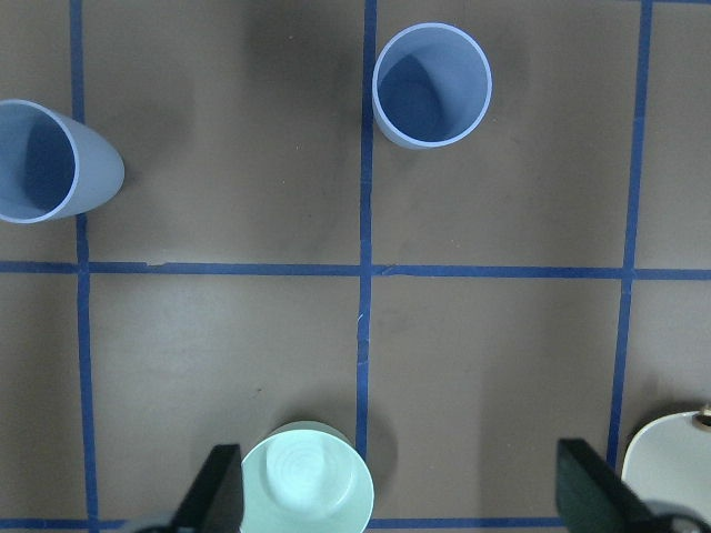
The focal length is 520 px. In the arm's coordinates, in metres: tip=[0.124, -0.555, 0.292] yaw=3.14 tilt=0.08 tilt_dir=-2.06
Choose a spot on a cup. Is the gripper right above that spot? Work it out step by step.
Cup: pixel (60, 171)
Where the gripper would land: (360, 318)
Error right in the image ≈ -0.243 m
Error up in the image ≈ 0.132 m
Image right, in the arm's axes = (cos(yaw), sin(yaw)) = (cos(3.14), sin(3.14)) = (-1.000, 0.002)
Image up, in the arm's axes = (-sin(yaw), cos(yaw)) = (-0.002, -1.000)
Move = error right × image right + error up × image up = -0.243 × (-1.000, 0.002) + 0.132 × (-0.002, -1.000) = (0.243, -0.132) m
Goal = tip + move = (0.124, -0.555) + (0.243, -0.132) = (0.367, -0.687) m
Distance to move = √(0.243² + (-0.132)²) = 0.277 m
Lined up (within 0.02 m)? 0.277 ≥ 0.02, so no
